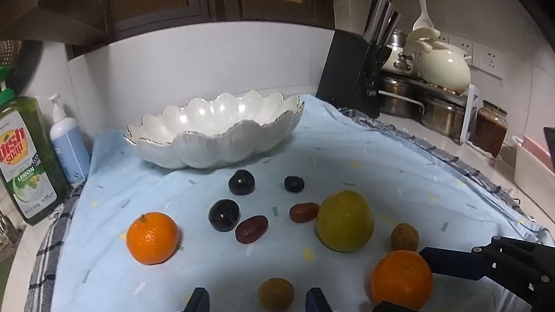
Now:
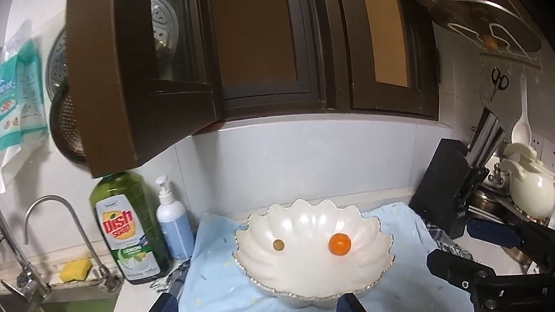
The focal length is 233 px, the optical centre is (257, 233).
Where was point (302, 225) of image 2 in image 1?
[200, 116]
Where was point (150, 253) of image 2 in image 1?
[44, 174]
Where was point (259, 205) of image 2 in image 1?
[154, 112]
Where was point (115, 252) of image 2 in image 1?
[10, 185]
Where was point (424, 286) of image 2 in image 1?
[349, 141]
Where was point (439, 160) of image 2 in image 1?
[336, 47]
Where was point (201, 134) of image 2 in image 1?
[92, 50]
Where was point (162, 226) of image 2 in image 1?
[55, 145]
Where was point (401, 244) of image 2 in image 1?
[312, 121]
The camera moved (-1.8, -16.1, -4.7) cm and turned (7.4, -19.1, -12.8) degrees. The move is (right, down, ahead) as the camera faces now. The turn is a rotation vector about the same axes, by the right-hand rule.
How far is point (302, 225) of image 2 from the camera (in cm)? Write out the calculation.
Same point in image 1: (200, 116)
Lens distortion: too large to triangulate
Estimated depth ≈ 50.8 cm
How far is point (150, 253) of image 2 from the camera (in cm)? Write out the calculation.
Same point in image 1: (44, 174)
Lens distortion: too large to triangulate
Estimated depth ≈ 41.5 cm
